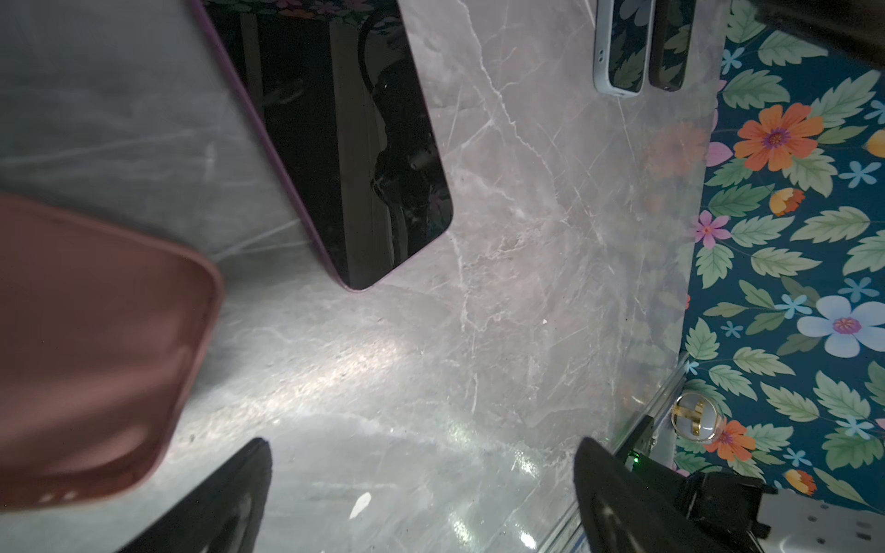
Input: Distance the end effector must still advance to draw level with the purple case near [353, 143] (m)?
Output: Approximately 0.075 metres.
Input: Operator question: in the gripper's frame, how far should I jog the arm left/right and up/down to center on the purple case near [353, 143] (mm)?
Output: Aligning the claw with the purple case near [353, 143] in the gripper's own frame takes 28 millimetres left and 78 millimetres up.
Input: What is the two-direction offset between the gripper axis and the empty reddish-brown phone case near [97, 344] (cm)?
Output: Move the gripper 9.8 centimetres left and 3.0 centimetres up.
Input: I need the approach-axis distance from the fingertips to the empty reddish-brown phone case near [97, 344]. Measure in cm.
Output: That'd be 1.4 centimetres.
